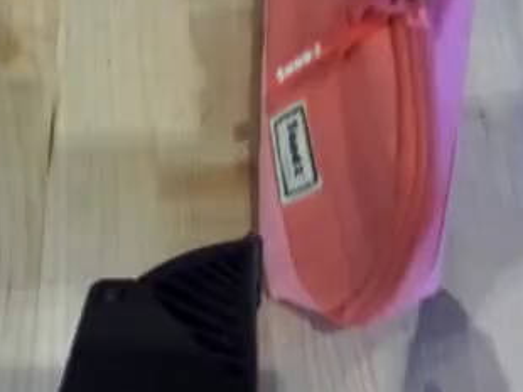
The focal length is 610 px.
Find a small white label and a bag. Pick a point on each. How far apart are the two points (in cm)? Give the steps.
Small white label: at (294, 154), depth ~ 23.7 cm
Bag: at (365, 36), depth ~ 20.9 cm
Difference across the image ~ 4.3 cm
Depth difference = 23.7 - 20.9 = 2.8 cm
Straight-line distance = sqrt(difference across the image**2 + depth difference**2) = sqrt(4.3**2 + 2.8**2) = 5.1 cm
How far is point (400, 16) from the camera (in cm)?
21.0
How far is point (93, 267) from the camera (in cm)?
24.8
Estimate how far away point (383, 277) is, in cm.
20.9
